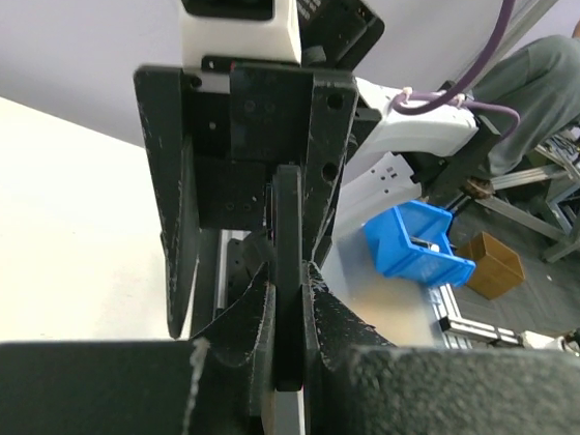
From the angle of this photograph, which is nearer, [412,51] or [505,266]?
[412,51]

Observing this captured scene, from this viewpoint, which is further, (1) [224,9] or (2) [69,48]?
(2) [69,48]

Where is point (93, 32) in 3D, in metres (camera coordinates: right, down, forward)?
(-0.309, -0.291, 0.641)

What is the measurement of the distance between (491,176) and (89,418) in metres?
1.959

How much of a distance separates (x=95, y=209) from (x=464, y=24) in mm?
662

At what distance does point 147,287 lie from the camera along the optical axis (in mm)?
579

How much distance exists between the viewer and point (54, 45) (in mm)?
650

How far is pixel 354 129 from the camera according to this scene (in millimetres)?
342

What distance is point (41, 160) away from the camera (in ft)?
2.027

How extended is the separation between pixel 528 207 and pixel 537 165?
75.1cm

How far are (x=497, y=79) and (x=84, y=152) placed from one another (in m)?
1.468

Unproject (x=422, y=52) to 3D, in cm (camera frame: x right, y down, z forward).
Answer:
(22.9, -28.6, 70.1)

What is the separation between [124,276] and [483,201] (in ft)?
10.067

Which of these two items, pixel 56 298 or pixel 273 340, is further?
pixel 56 298

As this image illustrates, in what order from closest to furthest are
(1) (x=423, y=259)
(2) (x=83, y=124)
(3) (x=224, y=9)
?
(3) (x=224, y=9) < (2) (x=83, y=124) < (1) (x=423, y=259)

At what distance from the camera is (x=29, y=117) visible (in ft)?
2.148

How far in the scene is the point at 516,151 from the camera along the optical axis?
1618 millimetres

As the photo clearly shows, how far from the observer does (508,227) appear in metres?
3.274

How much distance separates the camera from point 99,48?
65.9cm

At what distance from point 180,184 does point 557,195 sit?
12.360ft

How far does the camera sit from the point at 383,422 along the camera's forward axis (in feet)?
0.097

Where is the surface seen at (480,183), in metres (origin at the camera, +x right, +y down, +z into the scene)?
(0.929, -0.164, 1.966)

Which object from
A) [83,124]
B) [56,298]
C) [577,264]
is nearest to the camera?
[56,298]
